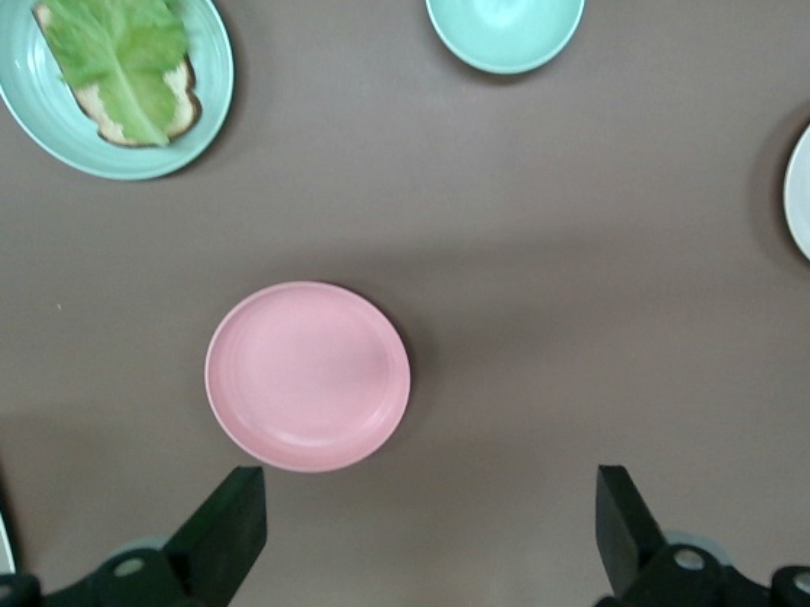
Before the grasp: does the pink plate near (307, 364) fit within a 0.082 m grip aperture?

No.

